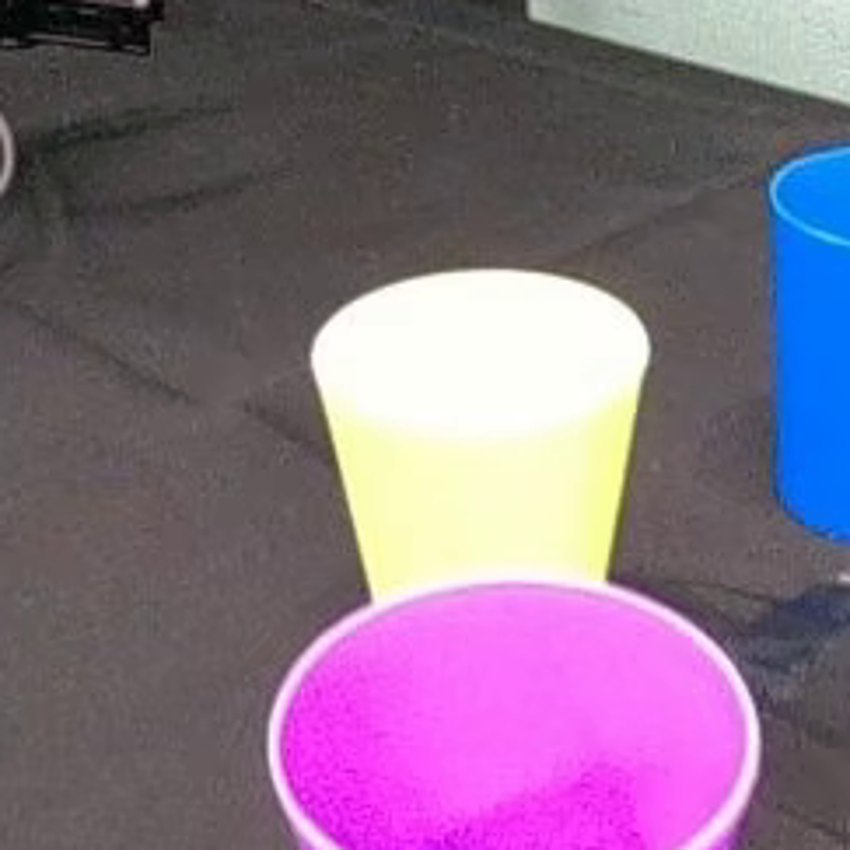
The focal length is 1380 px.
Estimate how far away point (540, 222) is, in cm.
51.0
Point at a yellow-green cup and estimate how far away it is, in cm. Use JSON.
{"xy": [477, 390], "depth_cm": 29.0}
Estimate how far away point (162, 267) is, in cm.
49.4
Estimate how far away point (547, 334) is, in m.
0.28
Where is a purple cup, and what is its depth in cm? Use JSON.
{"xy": [519, 764], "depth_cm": 22.4}
